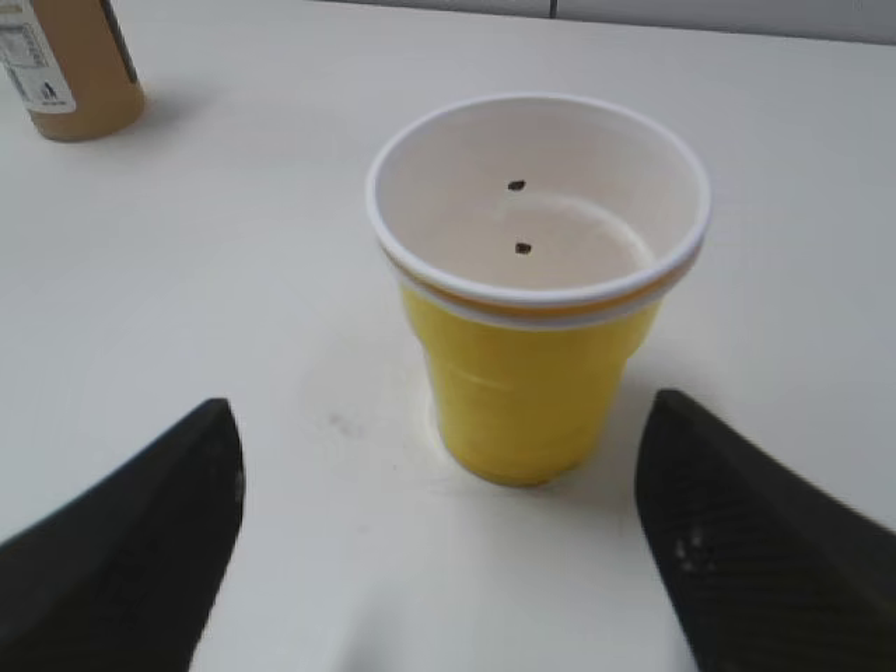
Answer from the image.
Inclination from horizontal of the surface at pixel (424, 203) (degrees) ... 72
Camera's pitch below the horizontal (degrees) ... 48
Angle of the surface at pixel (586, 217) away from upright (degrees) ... 34
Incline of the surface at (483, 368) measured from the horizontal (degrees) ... 79
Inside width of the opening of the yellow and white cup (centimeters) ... 6.5
